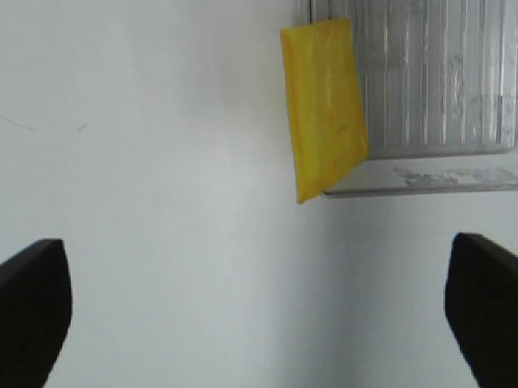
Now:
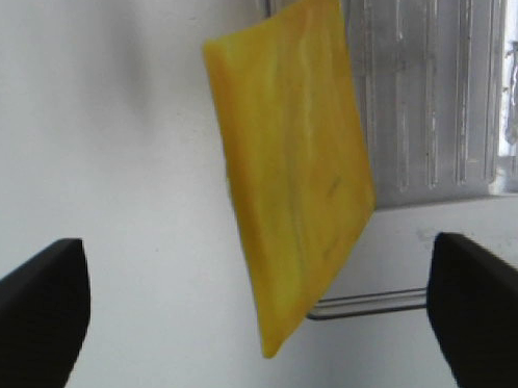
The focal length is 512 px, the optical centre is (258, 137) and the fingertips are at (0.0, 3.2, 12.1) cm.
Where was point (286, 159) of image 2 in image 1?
[316, 99]
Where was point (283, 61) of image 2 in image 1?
[317, 47]
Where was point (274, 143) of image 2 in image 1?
[310, 86]
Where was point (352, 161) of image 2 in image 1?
[353, 119]
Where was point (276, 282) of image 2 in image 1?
[306, 160]
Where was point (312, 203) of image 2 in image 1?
[327, 128]
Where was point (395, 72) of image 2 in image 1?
[383, 71]
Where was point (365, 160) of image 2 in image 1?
[362, 123]
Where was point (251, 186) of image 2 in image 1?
[297, 101]
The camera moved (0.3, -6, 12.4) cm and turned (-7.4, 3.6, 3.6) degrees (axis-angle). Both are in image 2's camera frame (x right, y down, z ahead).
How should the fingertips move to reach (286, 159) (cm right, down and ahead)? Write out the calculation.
In image 1: (316, 99)
Lens distortion: small
With the camera's turn undone = (316, 99) rotated by (7.4, -3.6, -3.6) degrees = (280, 29)
Disparity in y = 29 − 159 = -130 px
Pixels from centre = 29 − 137 = -108 px
Depth = (focal length × move down − pixels from centre × move ahead) / disparity = (512 × (-6) − (-108) × 12.4) / (-130) = (-3072 − (-1339.2)) / (-130) = -1732.8 / (-130) = 13.3 cm
Right of the camera = (x − centre x) × depth / focal length = (286 − 258) × 13.3 / 512 = 0.7 cm
Down from the camera = (y − centre y) × depth / focal length = (159 − 137) × 13.3 / 512 = 0.6 cm
From the fingertips = (right, down, depth) − fingertips = (0.7, 0.6, 13.3) − (0.0, 3.2, 12.1) = (0.7, -2.6, 1.2) cm
Between the fingers? no
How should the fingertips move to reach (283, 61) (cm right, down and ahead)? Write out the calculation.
In image 1: (317, 47)
Lens distortion: small
With the camera's turn undone = (317, 47) rotated by (7.4, -3.6, -3.6) degrees = (278, -25)
Disparity in y = -25 − 61 = -86 px
Pixels from centre = -25 − 137 = -162 px
Depth = (focal length × move down − pixels from centre × move ahead) / disparity = (512 × (-6) − (-162) × 12.4) / (-86) = (-3072 − (-2008.8)) / (-86) = -1063.2 / (-86) = 12.4 cm
Right of the camera = (x − centre x) × depth / focal length = (283 − 258) × 12.4 / 512 = 0.6 cm
Down from the camera = (y − centre y) × depth / focal length = (61 − 137) × 12.4 / 512 = -1.8 cm
From the fingertips = (right, down, depth) − fingertips = (0.6, -1.8, 12.4) − (0.0, 3.2, 12.1) = (0.6, -5.0, 0.3) cm
Between the fingers? no
